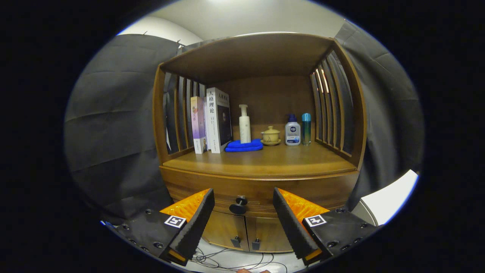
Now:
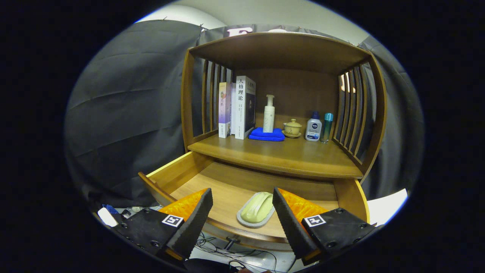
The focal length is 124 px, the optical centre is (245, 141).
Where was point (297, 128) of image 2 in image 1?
[275, 135]
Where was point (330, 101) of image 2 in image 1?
[305, 102]
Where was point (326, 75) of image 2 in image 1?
[297, 77]
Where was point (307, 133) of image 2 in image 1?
[287, 138]
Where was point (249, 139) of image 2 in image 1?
[226, 152]
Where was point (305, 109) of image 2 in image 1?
[282, 114]
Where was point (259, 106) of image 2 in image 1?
[234, 119]
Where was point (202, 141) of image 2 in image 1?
[178, 158]
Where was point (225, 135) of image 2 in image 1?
[202, 150]
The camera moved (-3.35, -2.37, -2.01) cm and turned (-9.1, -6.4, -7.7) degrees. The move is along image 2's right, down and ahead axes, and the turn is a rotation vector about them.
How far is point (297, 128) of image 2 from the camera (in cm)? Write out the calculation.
Same point in image 1: (275, 135)
Lens distortion: small
Corrected for the turn = (275, 135) rotated by (9.1, 6.4, 7.7) degrees = (293, 120)
Parallax in y = 120 - 128 = -8 px, too small to triangulate
Depth by eye ≈ 47.7 cm
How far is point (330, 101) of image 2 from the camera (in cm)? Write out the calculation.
Same point in image 1: (305, 102)
Lens distortion: too large to triangulate
Depth by eye ≈ 45.7 cm
